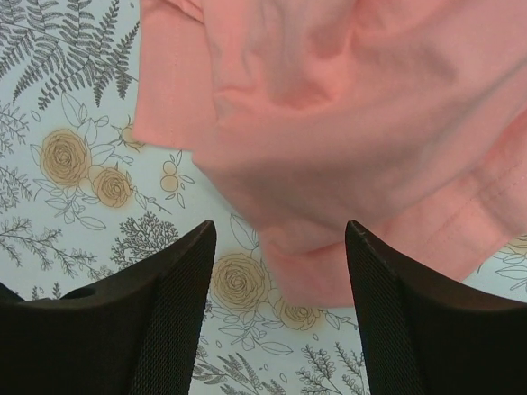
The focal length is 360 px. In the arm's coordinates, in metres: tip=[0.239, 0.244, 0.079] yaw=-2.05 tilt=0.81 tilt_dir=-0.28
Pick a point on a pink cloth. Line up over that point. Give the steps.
Pink cloth: pixel (386, 95)
Spot straight below the gripper: (295, 213)
Error right in the picture ≈ 0.042 m
Error up in the picture ≈ 0.057 m
Picture right, in the arm's axes = (cos(yaw), sin(yaw)) = (cos(-2.05), sin(-2.05)) = (-0.461, -0.887)
Picture up, in the arm's axes = (-sin(yaw), cos(yaw)) = (0.887, -0.461)
Move = error right × picture right + error up × picture up = 0.042 × (-0.461, -0.887) + 0.057 × (0.887, -0.461) = (0.031, -0.064) m
Goal = tip + move = (0.239, 0.244) + (0.031, -0.064) = (0.270, 0.180) m
Distance to move = √(0.031² + (-0.064)²) = 0.071 m
Lined up already (within 0.02 m)? 0.071 ≥ 0.02, so no
